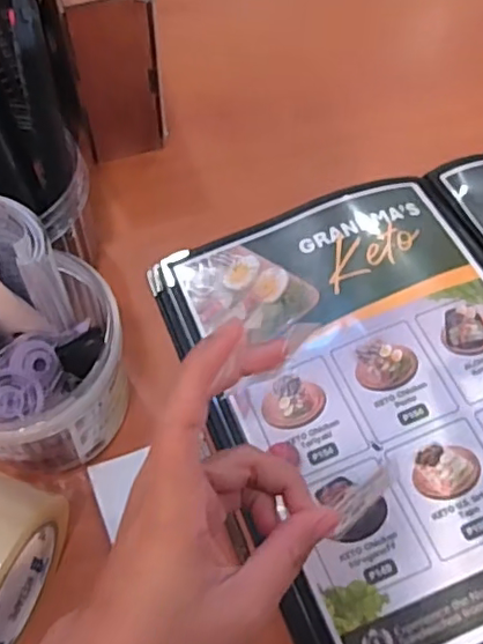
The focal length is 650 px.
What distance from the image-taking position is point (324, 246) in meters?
0.494

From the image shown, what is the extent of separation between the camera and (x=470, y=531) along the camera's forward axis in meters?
0.410

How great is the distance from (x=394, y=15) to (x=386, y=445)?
43.2 cm

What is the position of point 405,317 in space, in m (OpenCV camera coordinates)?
(0.114, -0.005, 0.470)

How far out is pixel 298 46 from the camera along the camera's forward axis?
59.9 cm

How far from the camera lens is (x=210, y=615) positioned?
0.796ft

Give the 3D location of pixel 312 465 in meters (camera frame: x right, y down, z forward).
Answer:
(0.044, 0.090, 0.429)

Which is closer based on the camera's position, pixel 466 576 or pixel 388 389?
pixel 466 576

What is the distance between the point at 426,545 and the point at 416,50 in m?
0.443

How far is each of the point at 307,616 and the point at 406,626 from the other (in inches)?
2.19

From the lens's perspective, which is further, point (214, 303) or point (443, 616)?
point (214, 303)

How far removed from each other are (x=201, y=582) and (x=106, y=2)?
363mm

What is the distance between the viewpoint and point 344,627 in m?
0.391

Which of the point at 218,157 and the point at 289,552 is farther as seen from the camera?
the point at 218,157

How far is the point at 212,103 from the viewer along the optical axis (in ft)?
1.879

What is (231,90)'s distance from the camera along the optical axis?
1.893ft

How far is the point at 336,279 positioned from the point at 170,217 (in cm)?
14.7

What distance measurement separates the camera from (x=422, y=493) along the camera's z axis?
1.383ft

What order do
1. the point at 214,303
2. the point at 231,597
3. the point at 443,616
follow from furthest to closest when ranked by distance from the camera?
the point at 214,303 > the point at 443,616 > the point at 231,597

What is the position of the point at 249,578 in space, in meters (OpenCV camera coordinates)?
(0.002, 0.094, 0.249)

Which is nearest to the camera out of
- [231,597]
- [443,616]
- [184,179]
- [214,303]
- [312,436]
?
[231,597]

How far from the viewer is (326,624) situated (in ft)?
1.283

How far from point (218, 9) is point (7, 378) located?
417 mm
